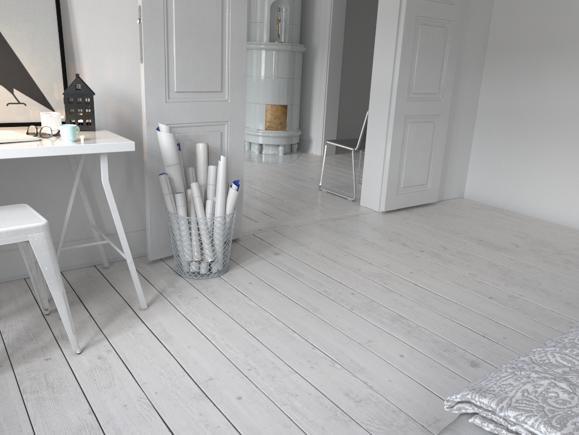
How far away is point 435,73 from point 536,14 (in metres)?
0.93

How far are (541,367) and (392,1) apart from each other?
3.28 metres

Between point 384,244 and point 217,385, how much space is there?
71.5 inches

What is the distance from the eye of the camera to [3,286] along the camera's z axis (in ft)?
8.09

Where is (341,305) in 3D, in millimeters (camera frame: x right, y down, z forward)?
(255, 435, 2449)

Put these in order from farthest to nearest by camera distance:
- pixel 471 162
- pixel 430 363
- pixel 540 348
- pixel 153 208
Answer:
1. pixel 471 162
2. pixel 153 208
3. pixel 430 363
4. pixel 540 348

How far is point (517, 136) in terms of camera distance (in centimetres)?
421

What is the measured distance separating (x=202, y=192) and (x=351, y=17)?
17.7ft

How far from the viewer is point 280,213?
12.8 feet

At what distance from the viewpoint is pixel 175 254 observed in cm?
291

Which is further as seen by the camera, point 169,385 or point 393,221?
point 393,221

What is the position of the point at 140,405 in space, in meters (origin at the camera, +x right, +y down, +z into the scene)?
(-0.50, 0.63, 1.67)

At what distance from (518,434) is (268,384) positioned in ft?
3.68

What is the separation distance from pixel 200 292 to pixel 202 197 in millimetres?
537

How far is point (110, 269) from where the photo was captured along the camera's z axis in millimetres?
2721

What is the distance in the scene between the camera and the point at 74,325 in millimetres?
2140

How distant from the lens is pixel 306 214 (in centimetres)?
388

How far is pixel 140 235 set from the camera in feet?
9.49

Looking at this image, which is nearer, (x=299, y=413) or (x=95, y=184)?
(x=299, y=413)

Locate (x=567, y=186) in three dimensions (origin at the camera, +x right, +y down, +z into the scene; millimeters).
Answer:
(2182, -232, 3929)

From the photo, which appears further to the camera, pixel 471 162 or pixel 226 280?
pixel 471 162

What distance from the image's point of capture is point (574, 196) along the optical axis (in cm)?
390

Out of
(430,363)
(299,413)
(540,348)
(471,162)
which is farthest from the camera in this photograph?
(471,162)
